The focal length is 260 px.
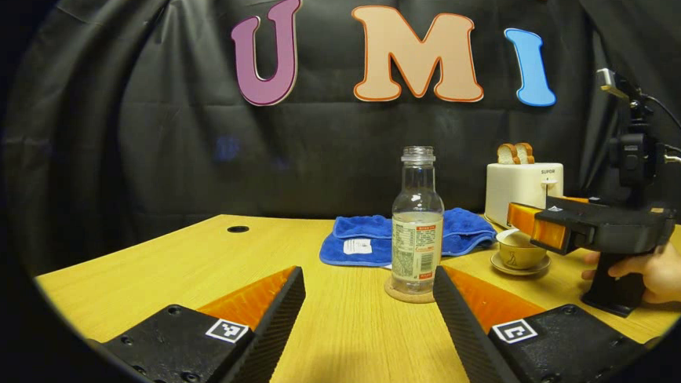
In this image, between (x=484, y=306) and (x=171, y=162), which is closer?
(x=484, y=306)

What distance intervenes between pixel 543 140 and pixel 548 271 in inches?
15.83

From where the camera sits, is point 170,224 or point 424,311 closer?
point 424,311

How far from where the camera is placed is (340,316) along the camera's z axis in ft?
0.851

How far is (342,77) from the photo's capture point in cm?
53.8

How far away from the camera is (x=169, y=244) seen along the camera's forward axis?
0.463 m

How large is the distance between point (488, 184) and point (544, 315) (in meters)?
0.549

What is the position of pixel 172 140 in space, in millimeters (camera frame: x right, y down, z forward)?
(-502, -150, 608)

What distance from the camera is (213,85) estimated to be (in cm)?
57.9

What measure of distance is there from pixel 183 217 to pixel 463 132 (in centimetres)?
81.5

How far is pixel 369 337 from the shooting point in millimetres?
218

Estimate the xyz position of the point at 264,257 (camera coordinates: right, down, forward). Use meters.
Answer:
(-0.141, 0.139, 0.431)

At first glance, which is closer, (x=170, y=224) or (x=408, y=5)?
(x=408, y=5)

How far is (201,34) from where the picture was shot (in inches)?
21.87

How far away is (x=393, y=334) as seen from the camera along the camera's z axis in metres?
0.219

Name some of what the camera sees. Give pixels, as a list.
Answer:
- coaster (409, 293)

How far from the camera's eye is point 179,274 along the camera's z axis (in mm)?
342

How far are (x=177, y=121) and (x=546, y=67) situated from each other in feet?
3.572
